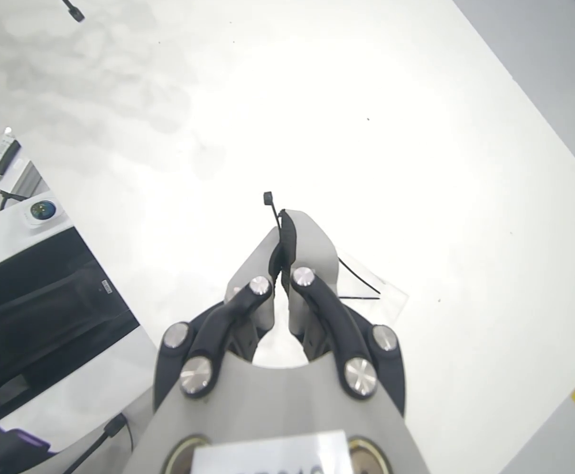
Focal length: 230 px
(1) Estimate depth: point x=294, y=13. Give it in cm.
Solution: Around 27.8 cm
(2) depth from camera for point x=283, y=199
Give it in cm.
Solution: Around 25.6 cm
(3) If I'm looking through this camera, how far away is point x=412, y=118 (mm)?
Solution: Around 281 mm
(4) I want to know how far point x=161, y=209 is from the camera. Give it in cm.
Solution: Around 23.9 cm
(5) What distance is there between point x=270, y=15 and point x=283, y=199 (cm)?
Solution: Around 25.3 cm
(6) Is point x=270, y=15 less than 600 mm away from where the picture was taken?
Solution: Yes
